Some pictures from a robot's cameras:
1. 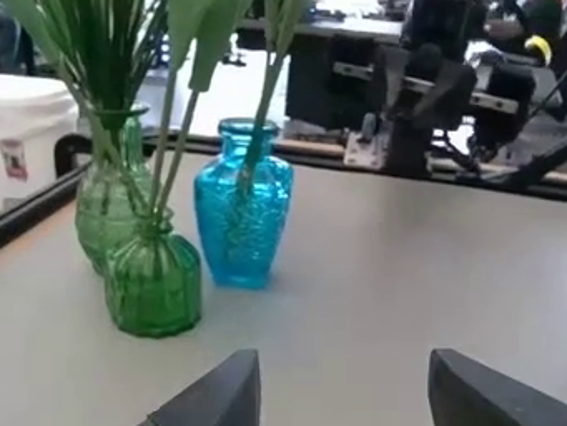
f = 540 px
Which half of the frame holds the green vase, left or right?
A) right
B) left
B)
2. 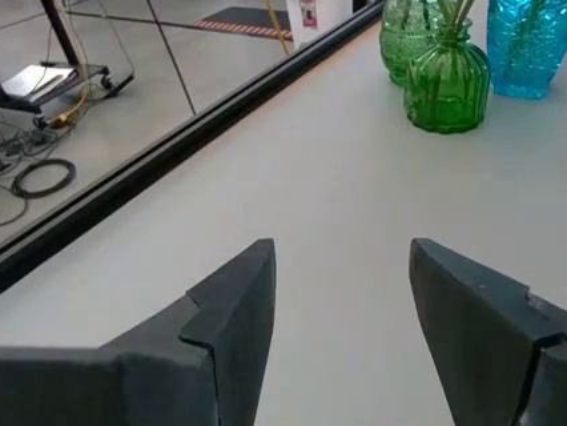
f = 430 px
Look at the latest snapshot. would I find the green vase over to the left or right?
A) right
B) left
A)
